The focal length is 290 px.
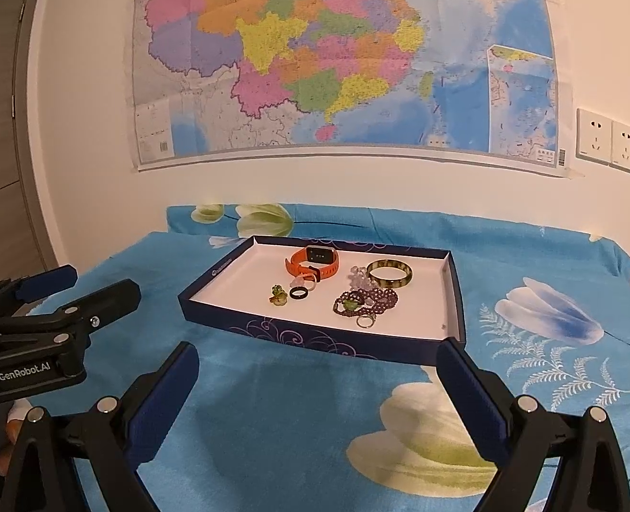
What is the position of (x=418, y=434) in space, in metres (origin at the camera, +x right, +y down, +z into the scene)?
(0.075, 0.128, 0.173)

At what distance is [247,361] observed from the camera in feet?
0.83

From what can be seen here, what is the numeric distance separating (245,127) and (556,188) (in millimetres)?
580

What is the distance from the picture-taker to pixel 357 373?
0.23 m

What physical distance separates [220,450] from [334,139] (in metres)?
0.46

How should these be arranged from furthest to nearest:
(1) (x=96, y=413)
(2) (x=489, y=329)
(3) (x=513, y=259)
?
(3) (x=513, y=259), (2) (x=489, y=329), (1) (x=96, y=413)

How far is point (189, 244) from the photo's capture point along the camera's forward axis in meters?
0.51

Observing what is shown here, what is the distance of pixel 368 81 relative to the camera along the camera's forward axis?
40.9 cm

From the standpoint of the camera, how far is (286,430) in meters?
0.19

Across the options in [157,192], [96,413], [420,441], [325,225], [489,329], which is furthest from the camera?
[157,192]

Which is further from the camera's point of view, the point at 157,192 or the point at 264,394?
the point at 157,192

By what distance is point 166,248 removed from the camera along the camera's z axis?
0.50 m

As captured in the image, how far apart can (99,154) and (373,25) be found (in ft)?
2.64

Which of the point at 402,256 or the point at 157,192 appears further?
the point at 157,192

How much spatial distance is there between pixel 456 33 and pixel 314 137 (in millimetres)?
310

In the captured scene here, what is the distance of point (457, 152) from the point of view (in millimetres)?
414

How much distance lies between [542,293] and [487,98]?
306mm

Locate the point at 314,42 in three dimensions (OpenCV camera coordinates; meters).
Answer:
(-0.001, -0.361, 0.399)

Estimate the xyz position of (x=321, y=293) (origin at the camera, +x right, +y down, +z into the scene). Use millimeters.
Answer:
(8, 45, 348)

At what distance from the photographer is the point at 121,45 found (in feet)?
1.62

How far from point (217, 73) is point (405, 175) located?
0.41m

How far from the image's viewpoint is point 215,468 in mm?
155

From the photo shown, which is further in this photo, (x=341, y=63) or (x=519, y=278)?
(x=341, y=63)
